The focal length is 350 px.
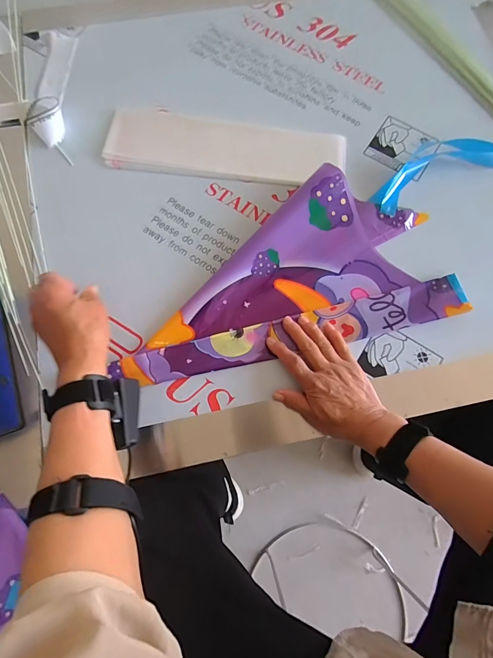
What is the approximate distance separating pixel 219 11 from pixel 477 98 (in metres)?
0.458

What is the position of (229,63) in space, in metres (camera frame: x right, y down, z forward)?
(-0.028, -0.441, 0.584)

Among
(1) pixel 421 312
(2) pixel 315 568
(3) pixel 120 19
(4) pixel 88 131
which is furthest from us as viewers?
(2) pixel 315 568

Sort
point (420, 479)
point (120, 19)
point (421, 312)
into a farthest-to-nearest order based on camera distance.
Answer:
point (120, 19), point (421, 312), point (420, 479)

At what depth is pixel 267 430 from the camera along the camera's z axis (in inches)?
33.02

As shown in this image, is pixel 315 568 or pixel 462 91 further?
pixel 315 568

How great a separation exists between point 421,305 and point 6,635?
484mm

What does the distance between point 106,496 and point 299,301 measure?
0.317 m

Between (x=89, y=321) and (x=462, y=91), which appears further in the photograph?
(x=462, y=91)

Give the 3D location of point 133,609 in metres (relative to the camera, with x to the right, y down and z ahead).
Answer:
(-0.066, 0.164, 0.206)

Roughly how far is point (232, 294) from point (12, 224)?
1.077ft

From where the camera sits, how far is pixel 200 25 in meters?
0.599

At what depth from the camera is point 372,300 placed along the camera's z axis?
1.531 feet

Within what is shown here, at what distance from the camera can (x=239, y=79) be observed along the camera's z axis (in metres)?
0.572

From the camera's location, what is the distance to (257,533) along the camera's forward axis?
800 millimetres

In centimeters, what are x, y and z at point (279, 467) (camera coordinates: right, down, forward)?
(7.8, 32.9, 83.1)

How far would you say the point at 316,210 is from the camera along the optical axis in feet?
1.572

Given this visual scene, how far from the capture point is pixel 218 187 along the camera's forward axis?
51.6cm

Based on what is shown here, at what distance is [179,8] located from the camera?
24.14 inches

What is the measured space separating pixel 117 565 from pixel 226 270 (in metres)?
0.336

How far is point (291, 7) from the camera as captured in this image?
62.2 centimetres

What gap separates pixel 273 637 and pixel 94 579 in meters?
0.235

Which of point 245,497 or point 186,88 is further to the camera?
point 245,497
